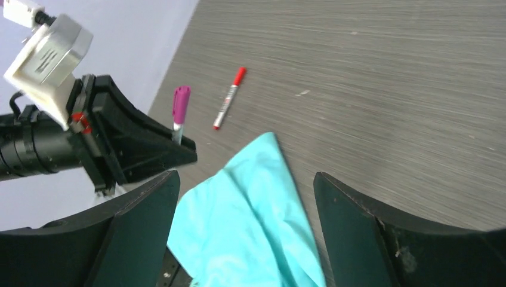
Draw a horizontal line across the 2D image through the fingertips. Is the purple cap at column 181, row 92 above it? Yes.
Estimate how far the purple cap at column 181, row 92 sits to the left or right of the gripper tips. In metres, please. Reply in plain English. The lateral move that lines the hand up with the purple cap at column 181, row 92 is 0.06 metres left.
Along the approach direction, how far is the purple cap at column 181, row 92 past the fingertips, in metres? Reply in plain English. In the gripper's forward direction, the gap from the tips to the purple cap at column 181, row 92 measures 0.11 metres.
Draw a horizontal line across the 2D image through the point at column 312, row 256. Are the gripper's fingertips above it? Yes.
